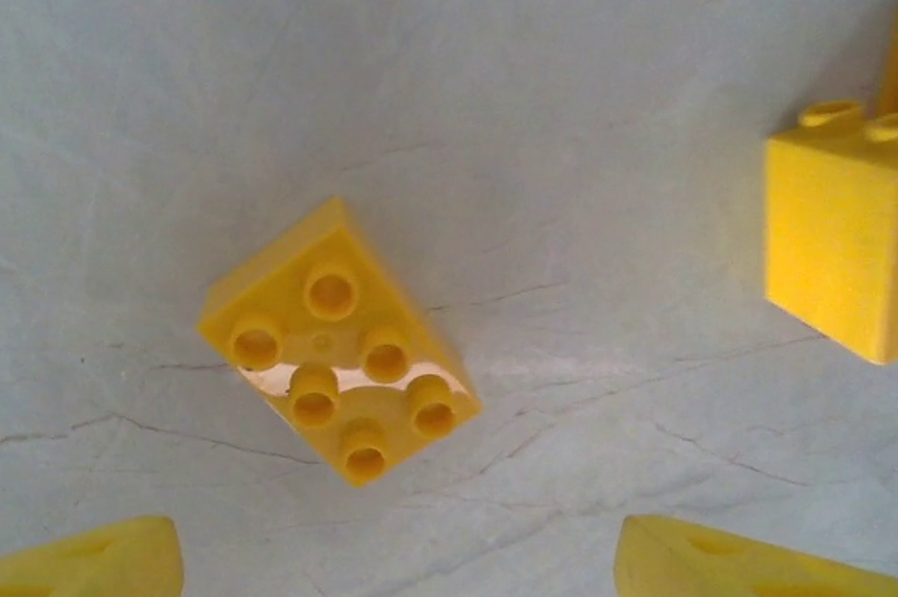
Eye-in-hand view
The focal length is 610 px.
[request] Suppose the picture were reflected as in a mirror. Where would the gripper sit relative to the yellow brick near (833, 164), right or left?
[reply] Right
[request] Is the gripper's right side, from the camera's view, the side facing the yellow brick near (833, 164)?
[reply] Yes
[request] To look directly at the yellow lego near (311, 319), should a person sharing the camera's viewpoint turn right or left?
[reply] Left
